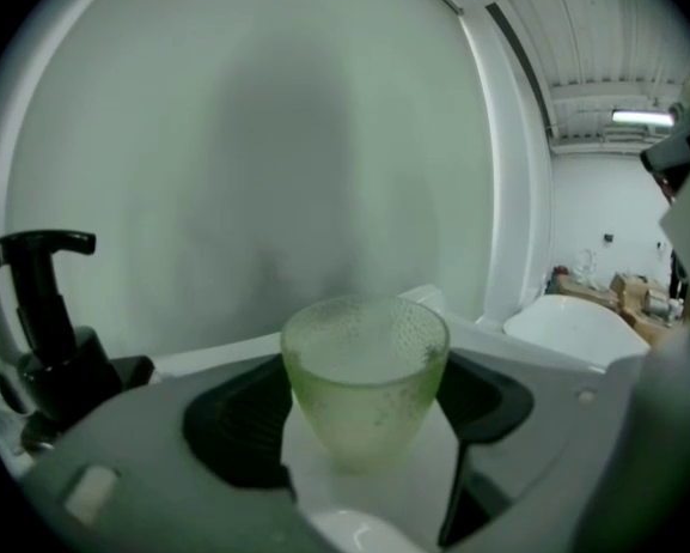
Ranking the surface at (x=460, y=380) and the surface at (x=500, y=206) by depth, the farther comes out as the surface at (x=500, y=206).
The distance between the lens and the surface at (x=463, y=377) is 68 mm.
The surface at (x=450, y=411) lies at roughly 74 mm from the camera.
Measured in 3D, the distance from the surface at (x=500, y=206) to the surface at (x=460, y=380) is 842 mm.
